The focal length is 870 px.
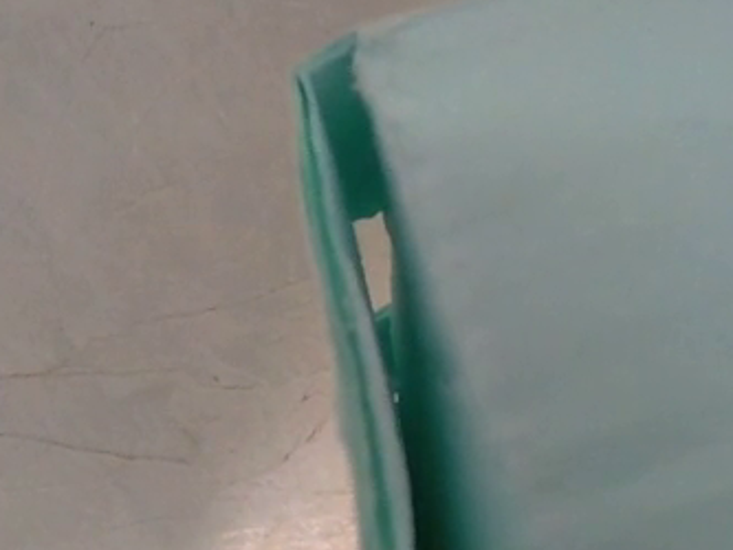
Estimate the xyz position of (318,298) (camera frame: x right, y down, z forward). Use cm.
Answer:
(-1.3, 0.6, 24.0)

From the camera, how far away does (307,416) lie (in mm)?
246

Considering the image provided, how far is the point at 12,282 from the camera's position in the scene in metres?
0.24

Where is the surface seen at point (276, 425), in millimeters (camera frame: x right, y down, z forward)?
(-25, 43, 247)

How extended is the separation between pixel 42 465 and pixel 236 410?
0.184 ft

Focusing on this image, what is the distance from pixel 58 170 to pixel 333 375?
9.0 centimetres

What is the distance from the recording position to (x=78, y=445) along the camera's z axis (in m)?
0.25

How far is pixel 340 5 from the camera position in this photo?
22.5 centimetres

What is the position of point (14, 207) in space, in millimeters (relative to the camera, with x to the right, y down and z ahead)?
(-91, -17, 235)

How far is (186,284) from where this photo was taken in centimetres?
23.9

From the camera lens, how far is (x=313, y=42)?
22.7cm

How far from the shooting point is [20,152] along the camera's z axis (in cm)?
23.2

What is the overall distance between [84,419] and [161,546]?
0.04 meters

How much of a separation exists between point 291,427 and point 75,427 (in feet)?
0.19

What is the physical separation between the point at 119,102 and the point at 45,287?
0.05m

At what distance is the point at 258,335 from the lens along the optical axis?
0.24 metres

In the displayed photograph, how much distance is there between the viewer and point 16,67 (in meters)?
0.23
